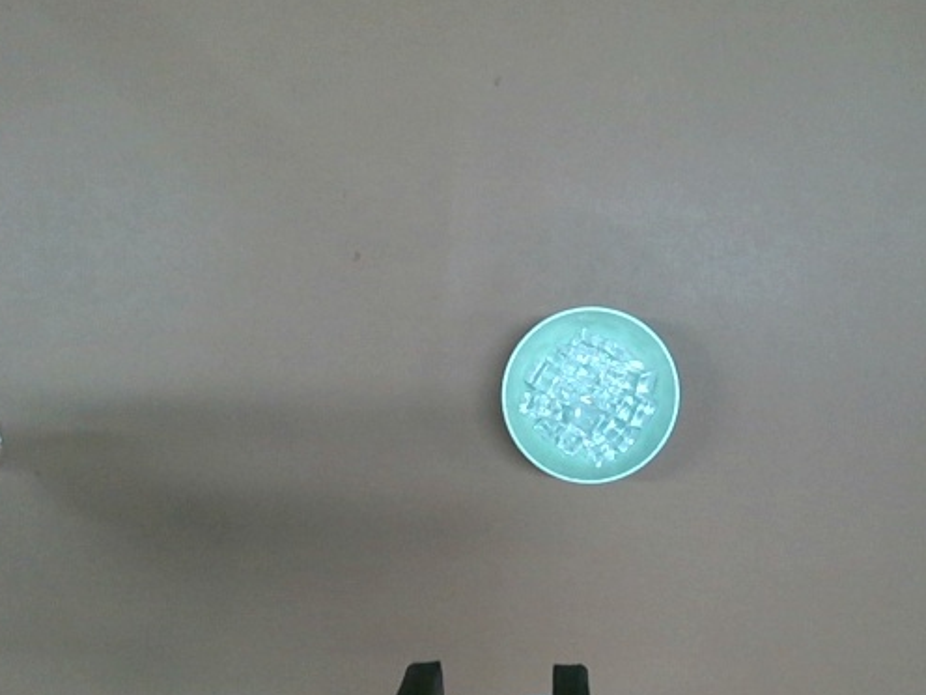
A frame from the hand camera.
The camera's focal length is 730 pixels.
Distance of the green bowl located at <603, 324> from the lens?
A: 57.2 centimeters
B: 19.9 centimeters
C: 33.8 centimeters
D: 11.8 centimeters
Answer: A
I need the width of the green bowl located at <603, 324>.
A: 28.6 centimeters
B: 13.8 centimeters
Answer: B
